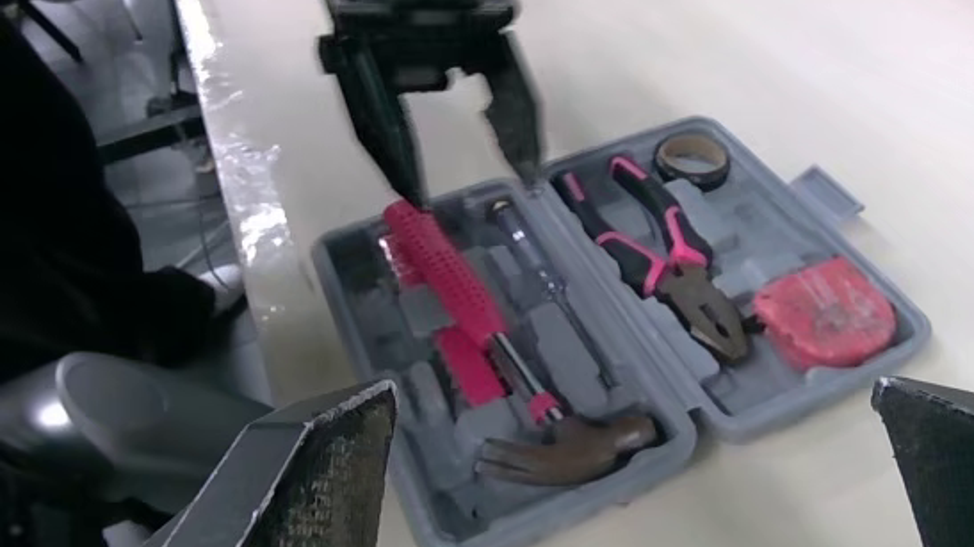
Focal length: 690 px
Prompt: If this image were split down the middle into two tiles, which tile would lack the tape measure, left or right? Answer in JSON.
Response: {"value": "left"}

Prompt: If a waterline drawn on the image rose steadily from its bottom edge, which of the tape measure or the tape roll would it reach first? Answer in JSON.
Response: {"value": "the tape measure"}

